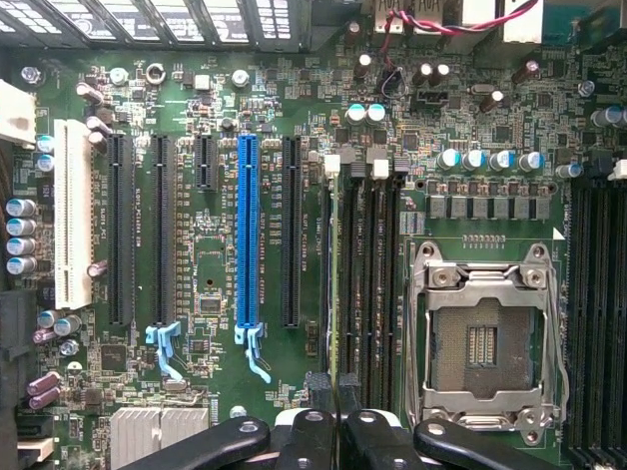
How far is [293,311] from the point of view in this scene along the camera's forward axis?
0.190 metres

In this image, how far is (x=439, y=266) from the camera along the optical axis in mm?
192

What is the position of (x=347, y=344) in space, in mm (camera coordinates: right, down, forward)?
(17, 54, 194)

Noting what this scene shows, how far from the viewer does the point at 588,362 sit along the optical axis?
0.197 meters

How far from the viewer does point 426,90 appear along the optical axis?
18.4cm

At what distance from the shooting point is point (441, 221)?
0.196m

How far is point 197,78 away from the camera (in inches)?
7.48

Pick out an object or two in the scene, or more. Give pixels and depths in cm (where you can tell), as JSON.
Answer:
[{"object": "ram", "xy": [332, 274]}, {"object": "CPU socket", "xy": [488, 338], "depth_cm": 19.6}]

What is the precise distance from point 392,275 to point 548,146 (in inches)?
4.04

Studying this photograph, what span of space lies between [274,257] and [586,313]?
0.529 ft

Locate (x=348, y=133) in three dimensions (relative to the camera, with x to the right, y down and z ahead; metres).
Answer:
(0.017, -0.050, 0.194)

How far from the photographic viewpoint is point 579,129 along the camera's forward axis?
0.197 metres

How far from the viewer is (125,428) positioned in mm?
185

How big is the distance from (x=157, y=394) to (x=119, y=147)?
122mm

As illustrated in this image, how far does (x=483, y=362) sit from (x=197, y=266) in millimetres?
151
